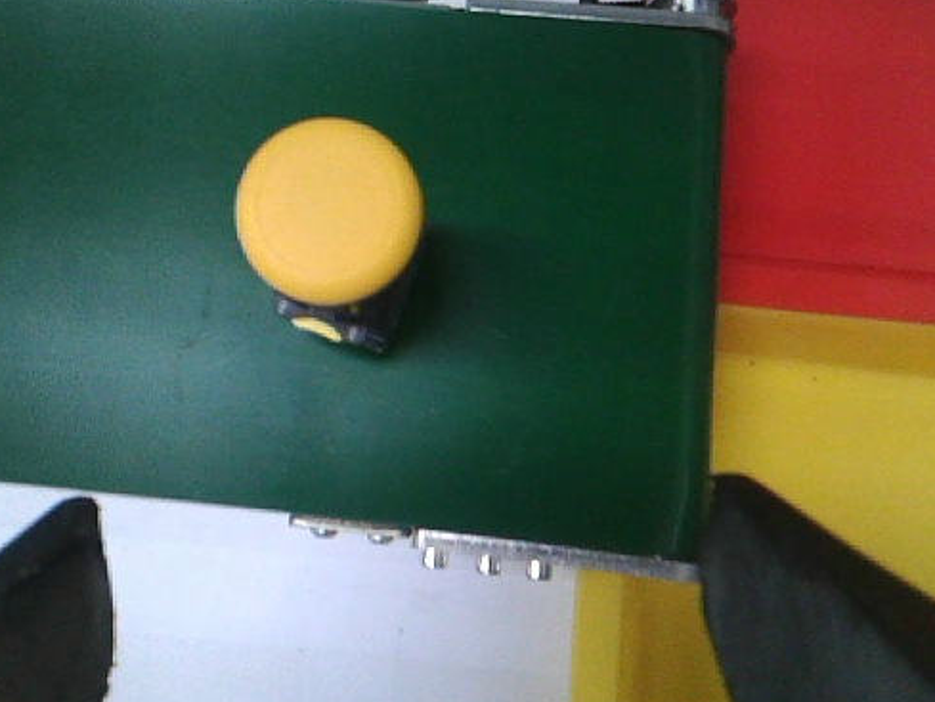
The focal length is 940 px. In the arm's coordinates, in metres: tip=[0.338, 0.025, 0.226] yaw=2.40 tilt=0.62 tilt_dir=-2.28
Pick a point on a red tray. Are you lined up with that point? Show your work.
Red tray: pixel (861, 77)
Where the gripper would land, going straight down: (433, 559)
Gap right in the picture: about 0.159 m
Gap up in the picture: about 0.166 m
Picture right, in the arm's axes = (cos(yaw), sin(yaw)) = (cos(2.40), sin(2.40)) = (-0.737, 0.675)
Picture up, in the arm's axes = (-sin(yaw), cos(yaw)) = (-0.675, -0.737)
Move = gap right * picture right + gap up * picture up = 0.159 * (-0.737, 0.675) + 0.166 * (-0.675, -0.737) = (-0.229, -0.015) m
New position = tip + move = (0.338, 0.025) + (-0.229, -0.015) = (0.109, 0.010) m
Distance to move = sqrt((-0.229)^2 + (-0.015)^2) = 0.229 m
Lined up (within 0.02 m)? 0.229 >= 0.02, so no
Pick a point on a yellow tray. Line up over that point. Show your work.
Yellow tray: pixel (861, 440)
Where the gripper would land, going straight down: (433, 559)
Gap right in the picture: about 0.142 m
Gap up in the picture: about 0.036 m
Picture right, in the arm's axes = (cos(yaw), sin(yaw)) = (cos(2.40), sin(2.40)) = (-0.737, 0.675)
Picture up, in the arm's axes = (-sin(yaw), cos(yaw)) = (-0.675, -0.737)
Move = gap right * picture right + gap up * picture up = 0.142 * (-0.737, 0.675) + 0.036 * (-0.675, -0.737) = (-0.129, 0.069) m
New position = tip + move = (0.338, 0.025) + (-0.129, 0.069) = (0.209, 0.094) m
Distance to move = sqrt((-0.129)^2 + 0.069^2) = 0.146 m
Lined up already (within 0.02 m)? 0.146 >= 0.02, so no
